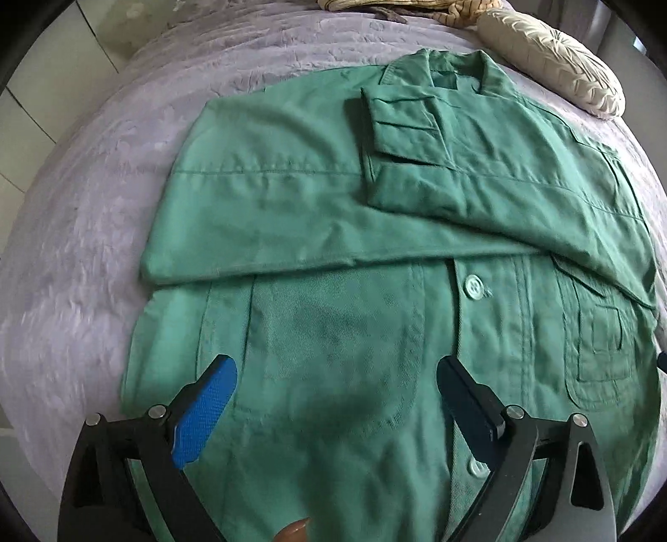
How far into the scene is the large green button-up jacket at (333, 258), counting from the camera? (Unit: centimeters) 15.0
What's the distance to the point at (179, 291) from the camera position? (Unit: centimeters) 14.9
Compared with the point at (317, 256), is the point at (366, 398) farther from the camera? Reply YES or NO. NO.
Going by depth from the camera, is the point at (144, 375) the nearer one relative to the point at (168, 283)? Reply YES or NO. YES.
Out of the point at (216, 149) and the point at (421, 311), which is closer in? point at (421, 311)
